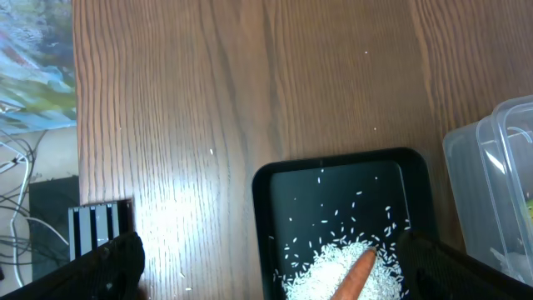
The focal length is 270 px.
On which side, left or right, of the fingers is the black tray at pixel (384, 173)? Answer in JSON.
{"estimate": "right"}
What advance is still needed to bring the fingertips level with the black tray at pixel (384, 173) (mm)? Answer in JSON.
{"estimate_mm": 206}
